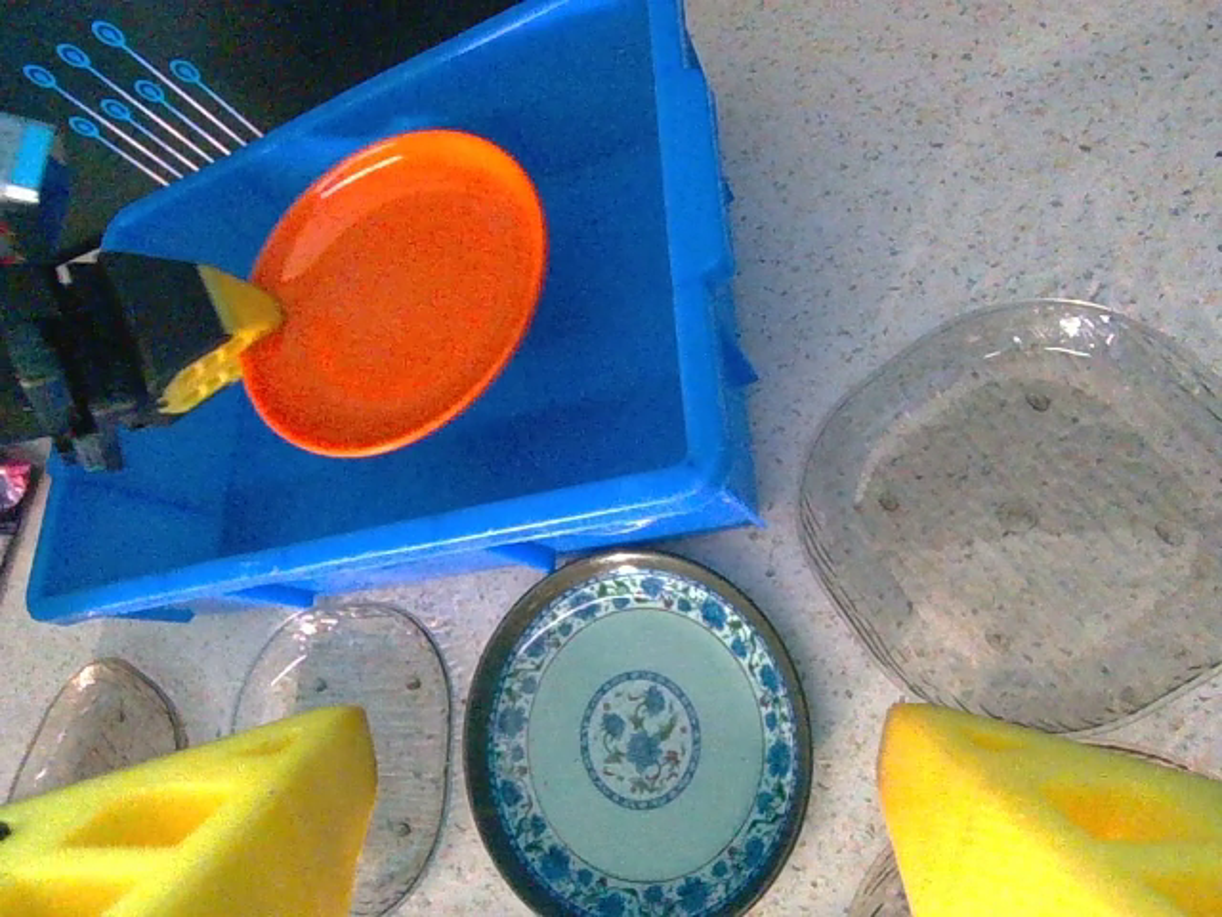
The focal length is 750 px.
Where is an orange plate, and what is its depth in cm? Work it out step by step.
Pixel: (405, 262)
Opposite edges: (264, 419), (518, 165)
Size in the image = √((518 − 264)² + (419 − 165)²) = 359 px
True size ≈ 15.0 cm
Depth = focal length × true size ÷ size in the image = 750 × 15.0 ÷ 359 = 31.3 cm
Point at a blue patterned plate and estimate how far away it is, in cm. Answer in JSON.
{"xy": [638, 730], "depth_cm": 30.8}
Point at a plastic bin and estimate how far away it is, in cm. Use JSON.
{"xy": [608, 438], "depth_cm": 35.4}
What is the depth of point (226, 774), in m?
0.072
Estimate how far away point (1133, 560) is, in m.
0.253
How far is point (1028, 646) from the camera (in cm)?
25.9
